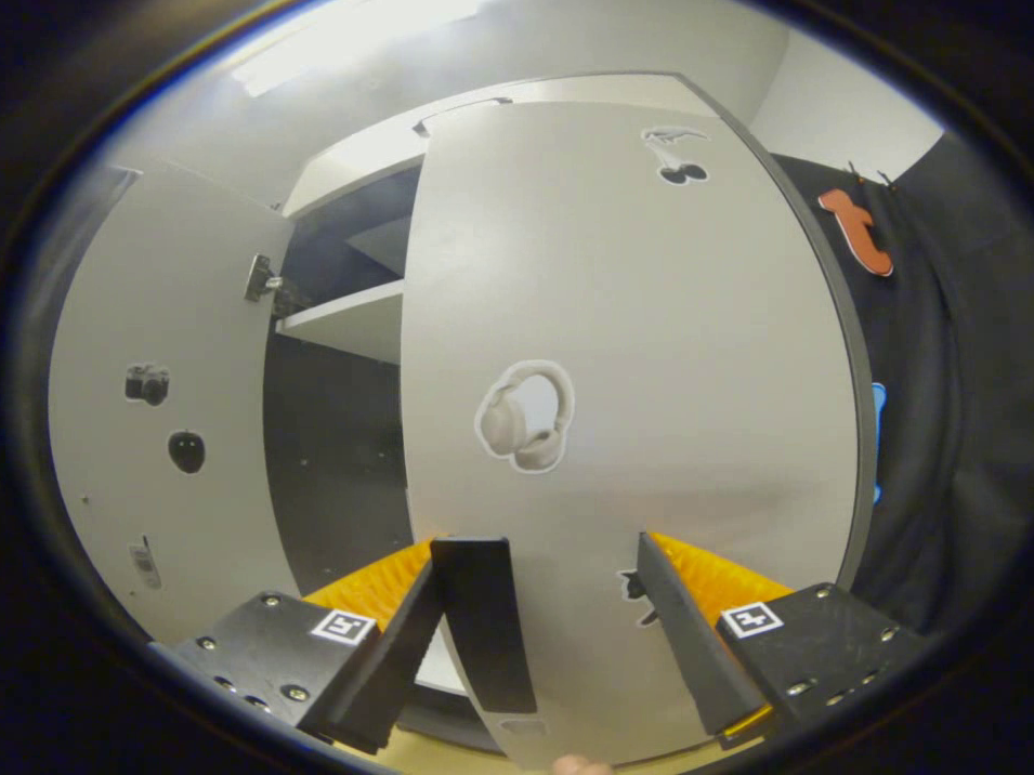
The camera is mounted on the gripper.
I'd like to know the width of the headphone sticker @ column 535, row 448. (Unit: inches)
1.7 in

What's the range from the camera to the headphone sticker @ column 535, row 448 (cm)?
16.2 cm

